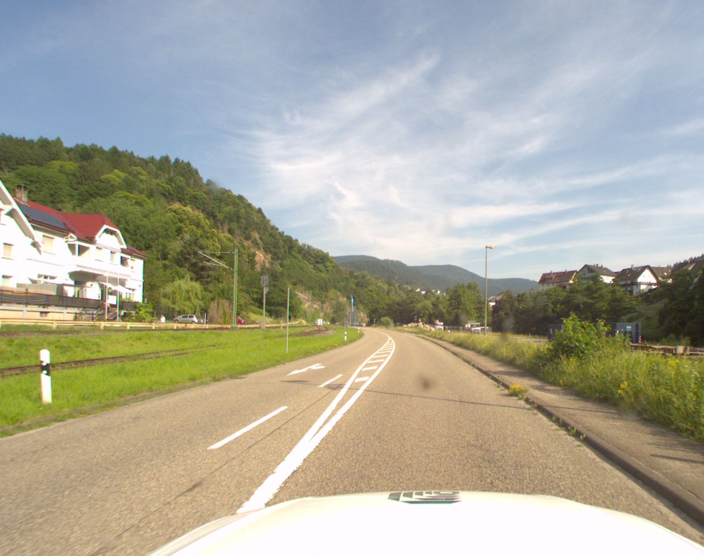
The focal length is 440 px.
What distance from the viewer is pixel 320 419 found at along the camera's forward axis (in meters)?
7.24

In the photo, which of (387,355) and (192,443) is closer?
(192,443)

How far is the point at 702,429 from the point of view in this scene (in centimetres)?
459

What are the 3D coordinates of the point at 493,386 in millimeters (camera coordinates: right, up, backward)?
(3702, -2766, -10641)

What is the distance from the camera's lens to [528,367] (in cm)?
1318

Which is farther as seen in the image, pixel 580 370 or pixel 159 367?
pixel 159 367

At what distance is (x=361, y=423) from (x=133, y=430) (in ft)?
11.7

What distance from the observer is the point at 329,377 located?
551 inches

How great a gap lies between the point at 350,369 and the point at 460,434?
10581 mm

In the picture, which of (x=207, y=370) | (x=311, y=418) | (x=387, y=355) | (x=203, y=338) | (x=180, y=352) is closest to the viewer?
(x=311, y=418)

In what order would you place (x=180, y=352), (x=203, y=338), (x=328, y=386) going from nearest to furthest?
(x=328, y=386)
(x=180, y=352)
(x=203, y=338)

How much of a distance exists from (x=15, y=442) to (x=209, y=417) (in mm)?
2548

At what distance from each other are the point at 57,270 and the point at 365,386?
44557 mm

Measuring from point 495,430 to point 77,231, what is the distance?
172 ft

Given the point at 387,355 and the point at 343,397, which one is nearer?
the point at 343,397

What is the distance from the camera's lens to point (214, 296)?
78.5 metres

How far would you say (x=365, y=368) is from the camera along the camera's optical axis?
16860mm

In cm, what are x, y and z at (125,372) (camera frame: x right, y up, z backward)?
(-666, -289, -1410)

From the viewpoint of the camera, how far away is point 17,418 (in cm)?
784

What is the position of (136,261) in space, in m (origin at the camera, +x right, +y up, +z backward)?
(-25.93, 1.65, -59.34)

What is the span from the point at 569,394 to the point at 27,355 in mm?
19618

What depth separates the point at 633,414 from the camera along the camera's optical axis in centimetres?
627

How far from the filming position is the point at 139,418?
8196 mm
